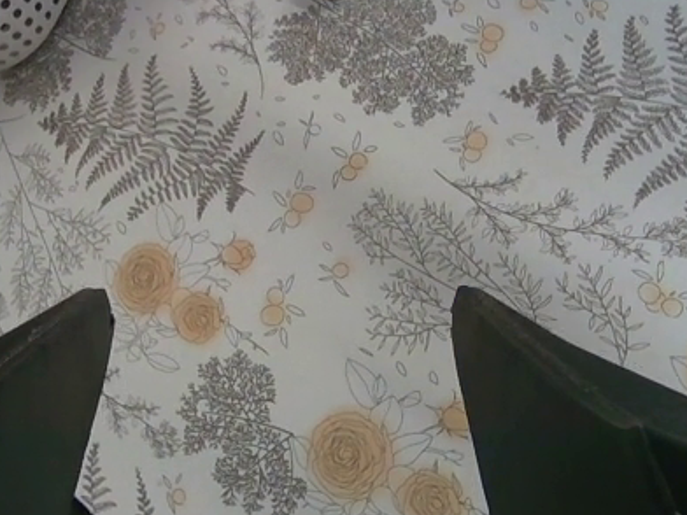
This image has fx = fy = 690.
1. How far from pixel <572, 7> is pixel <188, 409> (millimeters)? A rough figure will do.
284
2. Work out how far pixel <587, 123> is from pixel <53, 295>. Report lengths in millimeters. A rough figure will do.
306
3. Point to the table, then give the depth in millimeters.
<284, 333>, 352 mm
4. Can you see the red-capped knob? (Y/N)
N
